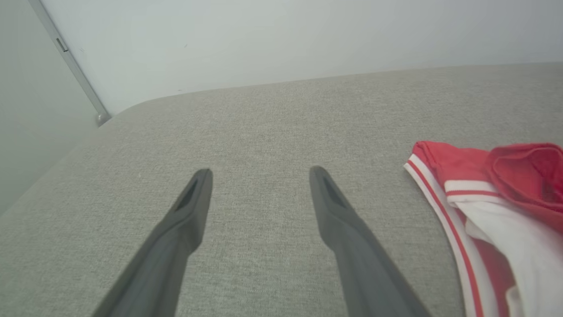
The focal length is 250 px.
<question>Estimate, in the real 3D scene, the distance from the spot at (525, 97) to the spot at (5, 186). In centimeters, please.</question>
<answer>Around 93.9 cm.</answer>
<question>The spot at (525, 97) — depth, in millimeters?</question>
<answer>Around 283 mm.</answer>
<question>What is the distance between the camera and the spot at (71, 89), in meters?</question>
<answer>Around 0.659 m.</answer>
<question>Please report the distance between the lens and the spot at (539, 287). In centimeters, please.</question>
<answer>Around 11.2 cm.</answer>
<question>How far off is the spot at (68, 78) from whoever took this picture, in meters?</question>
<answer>Around 0.648 m.</answer>
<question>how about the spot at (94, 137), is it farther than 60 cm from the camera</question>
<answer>No.</answer>
